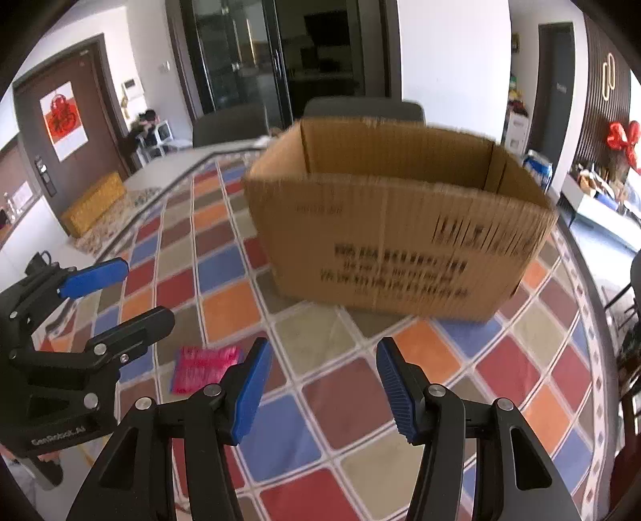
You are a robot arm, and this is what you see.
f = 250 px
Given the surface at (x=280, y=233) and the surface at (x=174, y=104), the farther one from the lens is the surface at (x=174, y=104).
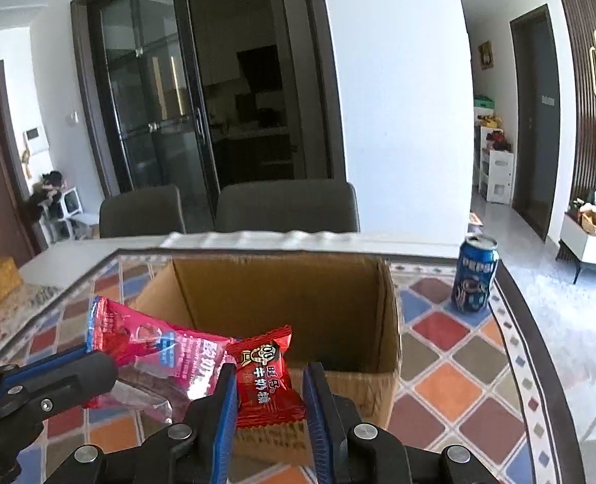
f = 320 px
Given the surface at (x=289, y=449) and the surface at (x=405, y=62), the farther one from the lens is the surface at (x=405, y=62).
